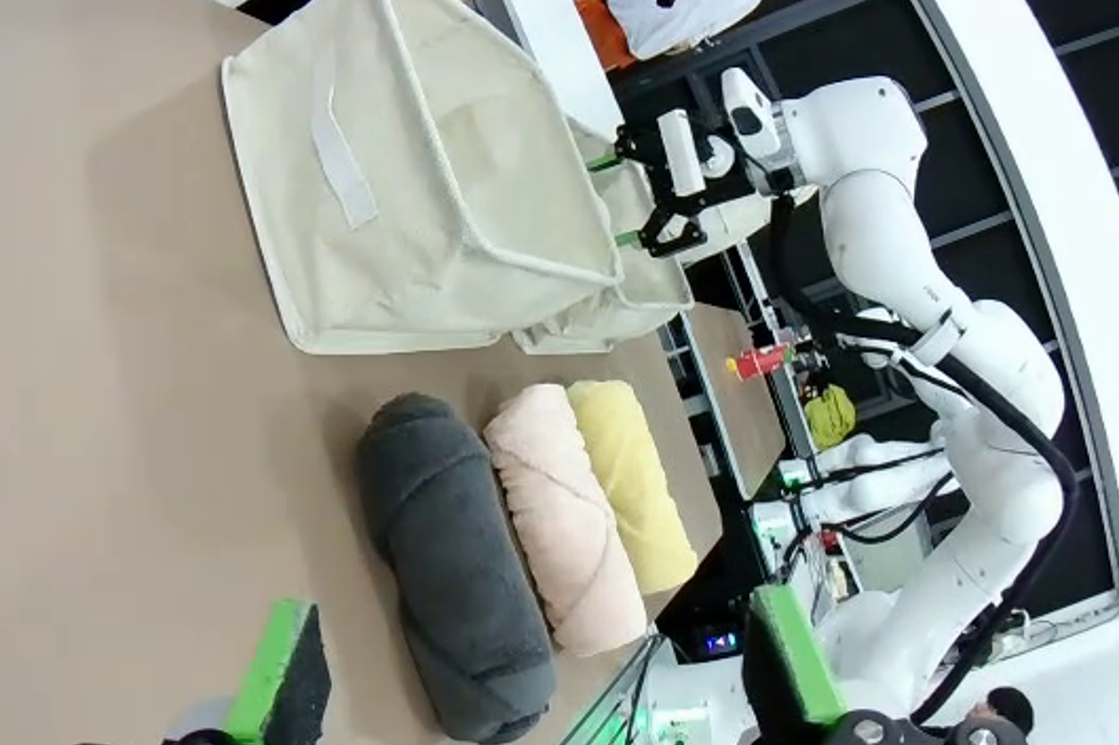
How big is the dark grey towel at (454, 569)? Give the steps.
Actual size ≈ 21.4 cm
Edge pixels: (398, 399), (511, 740)
Size in pixels = sqrt((511 - 398)^2 + (740 - 399)^2) = 359 px
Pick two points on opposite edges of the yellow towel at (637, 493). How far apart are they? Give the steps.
Actual size ≈ 21.3 cm
Edge pixels: (596, 382), (672, 586)
Size in pixels = sqrt((672 - 596)^2 + (586 - 382)^2) = 218 px
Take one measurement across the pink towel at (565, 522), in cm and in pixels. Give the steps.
Actual size ≈ 20.9 cm
Edge pixels: (519, 395), (611, 649)
Size in pixels = sqrt((611 - 519)^2 + (649 - 395)^2) = 270 px
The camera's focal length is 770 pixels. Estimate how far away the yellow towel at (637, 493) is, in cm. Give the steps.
Depth = focal length * actual size / size in pixels = 770 * 21.3 / 218 = 75.2 cm
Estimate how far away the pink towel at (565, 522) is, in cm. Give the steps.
Depth = focal length * actual size / size in pixels = 770 * 20.9 / 270 = 59.6 cm
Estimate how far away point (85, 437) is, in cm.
29.6
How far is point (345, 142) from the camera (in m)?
0.42
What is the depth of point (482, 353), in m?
0.67
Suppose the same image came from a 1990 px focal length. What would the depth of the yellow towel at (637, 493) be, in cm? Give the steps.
Depth = focal length * actual size / size in pixels = 1990 * 21.3 / 218 = 194.4 cm
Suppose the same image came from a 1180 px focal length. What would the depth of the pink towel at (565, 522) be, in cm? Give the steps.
Depth = focal length * actual size / size in pixels = 1180 * 20.9 / 270 = 91.3 cm
